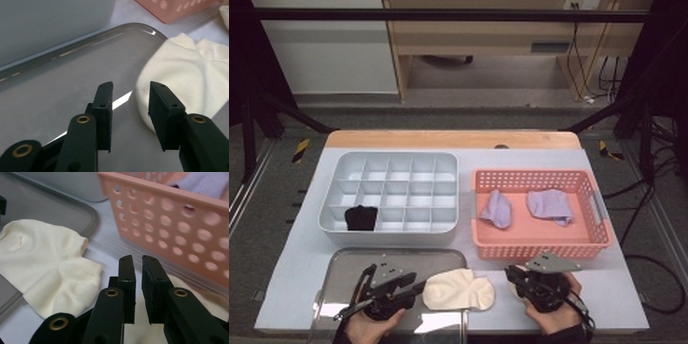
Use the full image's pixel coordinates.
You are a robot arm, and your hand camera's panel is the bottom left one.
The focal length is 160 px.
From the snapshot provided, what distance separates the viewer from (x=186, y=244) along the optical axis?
123 millimetres

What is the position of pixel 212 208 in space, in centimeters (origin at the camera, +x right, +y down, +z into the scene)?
(5.6, -2.9, 8.5)

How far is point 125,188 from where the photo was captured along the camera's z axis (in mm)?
119

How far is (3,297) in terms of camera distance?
16.3 cm

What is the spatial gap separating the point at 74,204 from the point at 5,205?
0.09 metres

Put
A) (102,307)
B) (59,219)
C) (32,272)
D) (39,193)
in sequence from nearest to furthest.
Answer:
(102,307) → (32,272) → (59,219) → (39,193)

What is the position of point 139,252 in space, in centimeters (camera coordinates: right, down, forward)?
(2.8, -0.6, 17.0)

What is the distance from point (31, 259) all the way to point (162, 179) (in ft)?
0.66

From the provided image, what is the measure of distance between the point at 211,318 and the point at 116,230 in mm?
155

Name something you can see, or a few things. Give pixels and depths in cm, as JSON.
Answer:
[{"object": "pink perforated basket", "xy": [194, 244], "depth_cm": 11.7}, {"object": "cream sock", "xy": [44, 265], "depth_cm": 16.1}]

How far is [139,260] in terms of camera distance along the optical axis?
6.48 inches

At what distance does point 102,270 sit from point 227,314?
11.9cm

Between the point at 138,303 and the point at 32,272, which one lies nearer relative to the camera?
the point at 138,303

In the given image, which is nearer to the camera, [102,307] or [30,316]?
[102,307]

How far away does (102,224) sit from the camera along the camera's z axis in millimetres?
204

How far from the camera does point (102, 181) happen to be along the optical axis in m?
0.13

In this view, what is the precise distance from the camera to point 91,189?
21.2cm

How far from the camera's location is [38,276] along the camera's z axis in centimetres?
15.7
